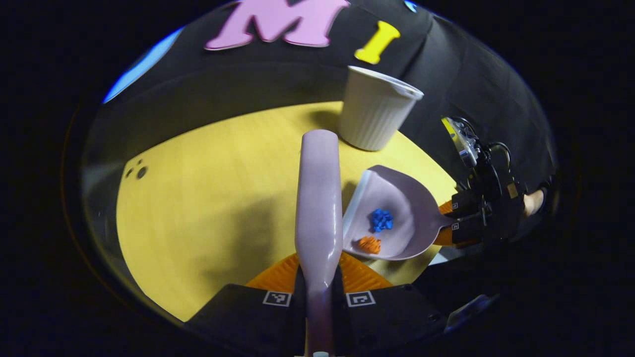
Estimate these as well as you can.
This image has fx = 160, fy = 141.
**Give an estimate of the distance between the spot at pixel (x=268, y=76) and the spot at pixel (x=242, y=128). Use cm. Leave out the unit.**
22.1

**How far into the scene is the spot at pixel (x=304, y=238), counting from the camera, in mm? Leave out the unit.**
103

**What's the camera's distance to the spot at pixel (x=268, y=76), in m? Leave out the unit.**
0.381

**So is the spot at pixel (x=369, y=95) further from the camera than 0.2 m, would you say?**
yes

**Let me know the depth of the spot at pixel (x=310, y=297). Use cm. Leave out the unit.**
8.2

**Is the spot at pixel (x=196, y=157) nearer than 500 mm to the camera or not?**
yes

